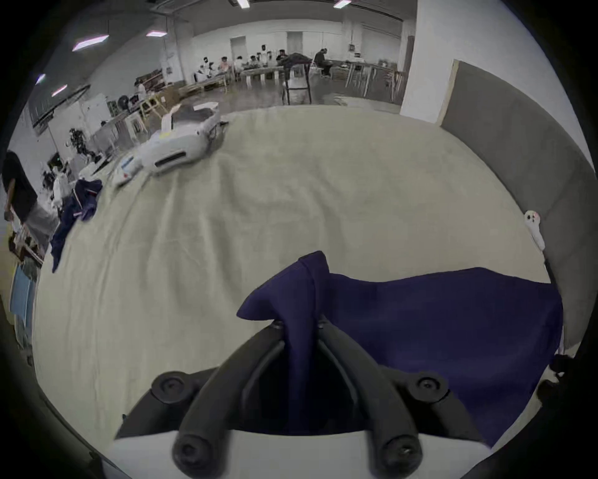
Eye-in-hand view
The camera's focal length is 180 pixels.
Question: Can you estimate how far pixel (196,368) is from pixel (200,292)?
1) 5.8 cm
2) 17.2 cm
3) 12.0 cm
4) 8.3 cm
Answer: 4) 8.3 cm

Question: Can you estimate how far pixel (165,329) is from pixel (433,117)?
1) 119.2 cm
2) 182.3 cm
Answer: 1) 119.2 cm

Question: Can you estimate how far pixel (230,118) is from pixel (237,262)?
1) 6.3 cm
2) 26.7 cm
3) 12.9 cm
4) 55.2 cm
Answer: 4) 55.2 cm

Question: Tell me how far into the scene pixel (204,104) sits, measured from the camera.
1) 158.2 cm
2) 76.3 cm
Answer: 2) 76.3 cm

